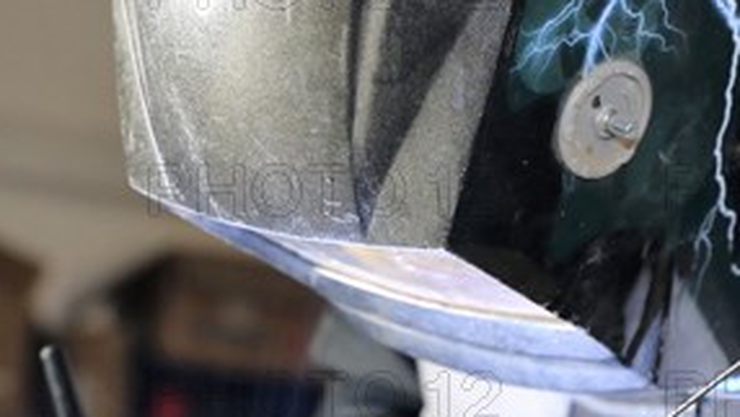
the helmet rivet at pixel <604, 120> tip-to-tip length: 0.042 m.
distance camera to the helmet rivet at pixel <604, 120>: 1.020 m.
